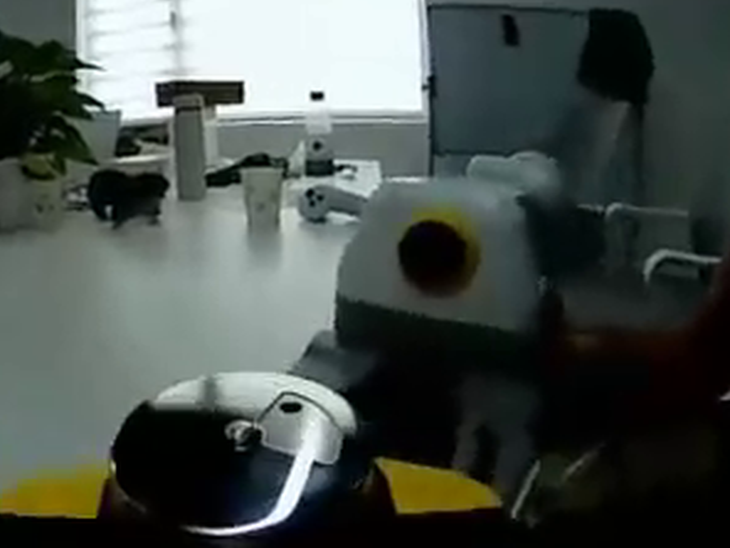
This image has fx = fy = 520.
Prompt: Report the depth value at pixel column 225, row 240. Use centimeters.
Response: The estimated depth of pixel column 225, row 240 from the camera is 70.9 cm.

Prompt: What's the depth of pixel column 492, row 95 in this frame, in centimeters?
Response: The estimated depth of pixel column 492, row 95 from the camera is 187.3 cm.

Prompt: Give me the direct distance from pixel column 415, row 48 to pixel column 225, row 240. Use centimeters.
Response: The straight-line distance between pixel column 415, row 48 and pixel column 225, row 240 is 172.3 cm.

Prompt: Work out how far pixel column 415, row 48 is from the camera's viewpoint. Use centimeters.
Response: From the viewpoint of this photo, pixel column 415, row 48 is 209.9 cm away.

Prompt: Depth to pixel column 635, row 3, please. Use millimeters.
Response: The z-distance from the camera to pixel column 635, row 3 is 1835 mm.

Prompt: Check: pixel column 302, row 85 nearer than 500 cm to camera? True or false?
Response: True

